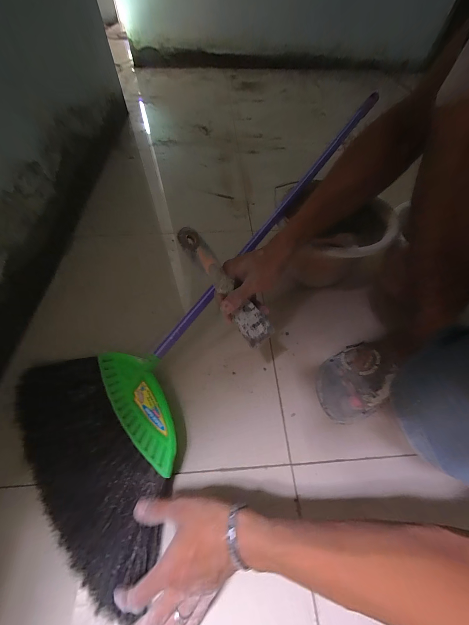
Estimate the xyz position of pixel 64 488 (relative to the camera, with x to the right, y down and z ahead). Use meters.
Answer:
(-0.246, 0.255, 0.349)

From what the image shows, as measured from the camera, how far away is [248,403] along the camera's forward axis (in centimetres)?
44.6

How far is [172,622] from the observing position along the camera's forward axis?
26.2cm

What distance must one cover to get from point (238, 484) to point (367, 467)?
20.7 centimetres

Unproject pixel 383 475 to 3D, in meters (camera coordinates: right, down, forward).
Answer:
(0.235, 0.256, 0.380)

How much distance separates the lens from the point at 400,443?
0.406m

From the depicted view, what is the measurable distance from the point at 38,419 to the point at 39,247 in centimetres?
39.0

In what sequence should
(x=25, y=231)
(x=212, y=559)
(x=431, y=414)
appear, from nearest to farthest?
(x=431, y=414) < (x=212, y=559) < (x=25, y=231)

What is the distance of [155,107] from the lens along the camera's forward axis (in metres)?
1.352

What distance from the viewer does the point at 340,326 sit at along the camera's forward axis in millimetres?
564

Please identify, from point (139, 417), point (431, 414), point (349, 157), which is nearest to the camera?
point (431, 414)

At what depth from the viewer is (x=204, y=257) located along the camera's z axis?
32.1 centimetres

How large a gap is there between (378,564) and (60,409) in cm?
46.8

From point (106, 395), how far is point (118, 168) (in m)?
0.963

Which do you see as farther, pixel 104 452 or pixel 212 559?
pixel 104 452

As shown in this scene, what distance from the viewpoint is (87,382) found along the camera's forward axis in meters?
0.434

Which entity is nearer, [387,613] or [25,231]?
[387,613]

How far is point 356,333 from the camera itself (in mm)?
553

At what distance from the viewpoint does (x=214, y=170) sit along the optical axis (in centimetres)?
99.2

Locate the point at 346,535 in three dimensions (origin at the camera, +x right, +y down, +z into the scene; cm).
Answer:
(11.0, 21.9, 23.7)

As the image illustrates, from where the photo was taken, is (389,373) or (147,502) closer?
(147,502)

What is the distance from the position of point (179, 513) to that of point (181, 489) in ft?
0.302

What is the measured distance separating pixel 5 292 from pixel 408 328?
0.834m
